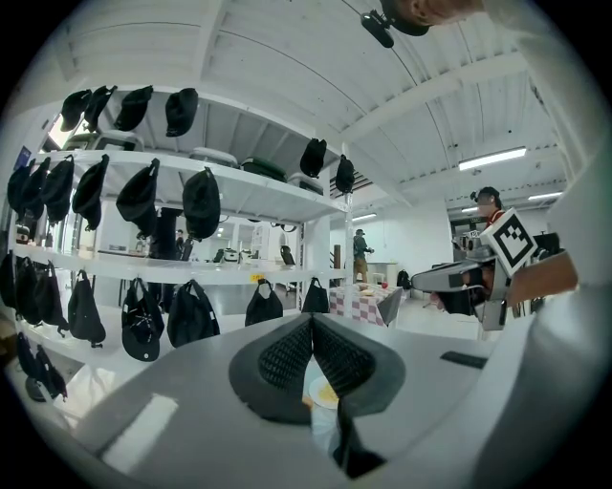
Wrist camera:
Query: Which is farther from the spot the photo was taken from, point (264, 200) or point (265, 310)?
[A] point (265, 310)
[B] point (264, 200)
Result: [B] point (264, 200)
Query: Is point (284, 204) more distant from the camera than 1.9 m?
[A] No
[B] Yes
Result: [A] No
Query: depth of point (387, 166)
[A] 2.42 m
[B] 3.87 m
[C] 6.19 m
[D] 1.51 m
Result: [A] 2.42 m
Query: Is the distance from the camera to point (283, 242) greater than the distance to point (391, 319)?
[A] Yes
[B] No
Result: [A] Yes
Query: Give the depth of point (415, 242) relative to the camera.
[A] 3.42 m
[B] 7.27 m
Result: [A] 3.42 m
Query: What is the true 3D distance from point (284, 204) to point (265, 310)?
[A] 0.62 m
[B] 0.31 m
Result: [A] 0.62 m
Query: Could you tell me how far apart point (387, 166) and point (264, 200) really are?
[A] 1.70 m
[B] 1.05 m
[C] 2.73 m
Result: [C] 2.73 m
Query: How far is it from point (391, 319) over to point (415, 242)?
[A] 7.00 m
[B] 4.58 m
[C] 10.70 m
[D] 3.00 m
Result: [D] 3.00 m
